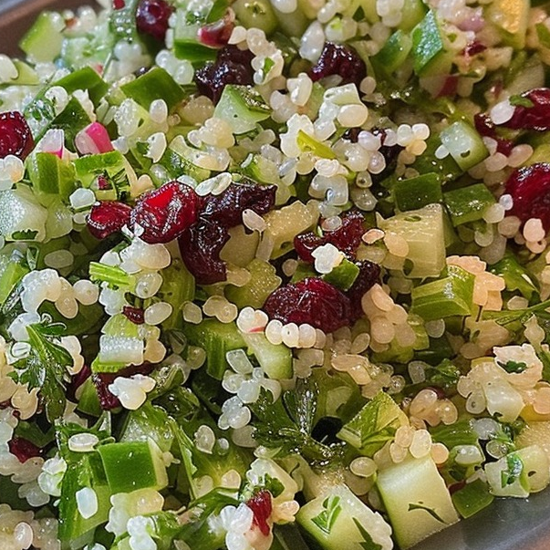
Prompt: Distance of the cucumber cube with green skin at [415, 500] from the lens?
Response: Approximately 21.1 centimetres

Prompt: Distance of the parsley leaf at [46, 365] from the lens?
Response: Approximately 22.0 centimetres

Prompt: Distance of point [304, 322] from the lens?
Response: Approximately 22.1 centimetres

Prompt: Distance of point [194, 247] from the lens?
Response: Approximately 22.5 centimetres

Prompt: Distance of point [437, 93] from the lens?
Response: Approximately 25.5 centimetres

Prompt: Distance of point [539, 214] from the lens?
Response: Approximately 24.1 centimetres

